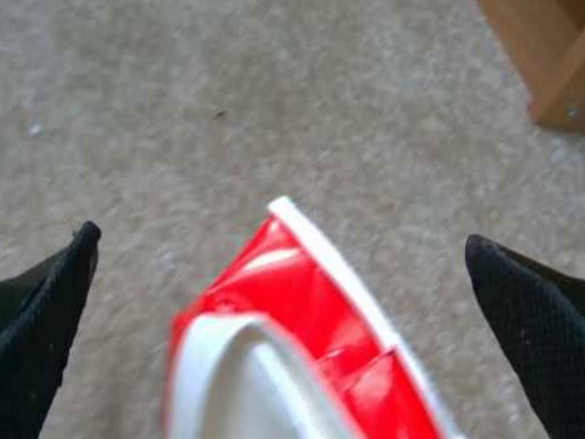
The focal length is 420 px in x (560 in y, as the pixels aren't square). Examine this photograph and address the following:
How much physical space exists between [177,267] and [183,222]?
0.061 feet

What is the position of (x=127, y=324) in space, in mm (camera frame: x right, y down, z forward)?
(-63, 30, 155)

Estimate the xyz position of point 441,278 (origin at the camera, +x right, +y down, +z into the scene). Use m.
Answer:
(0.075, 0.023, 0.220)

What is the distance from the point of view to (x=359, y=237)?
0.215 meters

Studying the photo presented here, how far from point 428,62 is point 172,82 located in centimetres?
18.9

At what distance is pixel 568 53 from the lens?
302 millimetres

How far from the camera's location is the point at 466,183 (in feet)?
0.866

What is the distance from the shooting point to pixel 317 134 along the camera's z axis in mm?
242

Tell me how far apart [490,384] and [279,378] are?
0.133 metres

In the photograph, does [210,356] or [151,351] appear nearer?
[210,356]

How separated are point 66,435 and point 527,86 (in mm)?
358

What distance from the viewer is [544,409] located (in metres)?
0.096

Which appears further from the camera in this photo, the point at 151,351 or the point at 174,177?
the point at 174,177

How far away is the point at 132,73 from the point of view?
0.714ft

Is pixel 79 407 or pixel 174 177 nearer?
pixel 79 407

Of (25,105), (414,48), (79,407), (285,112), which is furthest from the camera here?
(414,48)

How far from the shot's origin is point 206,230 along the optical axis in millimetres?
187

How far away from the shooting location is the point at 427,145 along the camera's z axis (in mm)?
270

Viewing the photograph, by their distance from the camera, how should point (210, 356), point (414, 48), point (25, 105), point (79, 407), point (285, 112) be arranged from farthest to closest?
1. point (414, 48)
2. point (285, 112)
3. point (25, 105)
4. point (79, 407)
5. point (210, 356)

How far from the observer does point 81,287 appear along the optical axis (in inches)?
4.04

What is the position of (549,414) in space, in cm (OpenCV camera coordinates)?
(5.5, 3.2, 9.4)

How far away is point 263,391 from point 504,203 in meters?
0.213

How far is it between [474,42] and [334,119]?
16.8 centimetres
